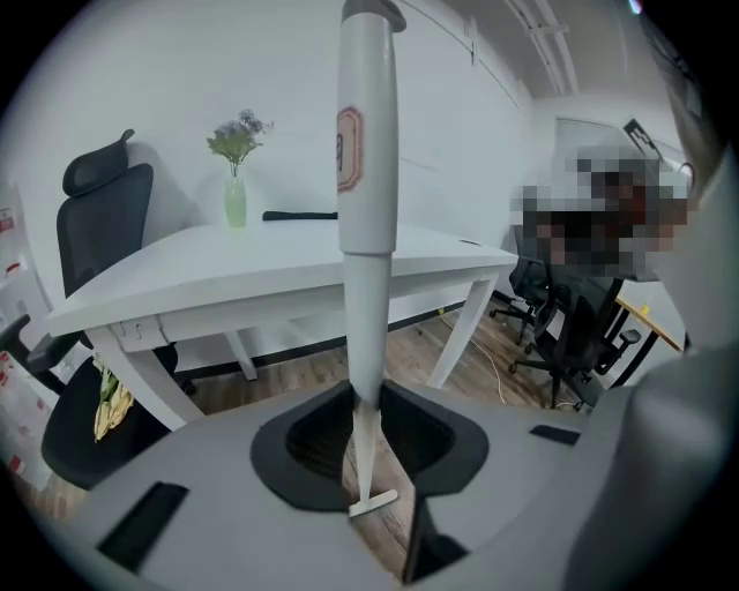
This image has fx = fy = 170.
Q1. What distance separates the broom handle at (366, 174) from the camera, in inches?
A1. 2.3 inches from the camera.

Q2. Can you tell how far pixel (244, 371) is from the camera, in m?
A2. Close to 0.738 meters.

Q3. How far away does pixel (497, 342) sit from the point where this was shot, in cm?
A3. Pixel (497, 342) sits about 124.5 centimeters away.

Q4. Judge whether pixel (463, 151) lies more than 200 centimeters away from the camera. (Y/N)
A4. N

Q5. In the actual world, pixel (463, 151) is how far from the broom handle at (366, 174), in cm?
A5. approx 133.0 centimeters

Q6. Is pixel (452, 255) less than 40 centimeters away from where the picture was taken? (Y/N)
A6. Y

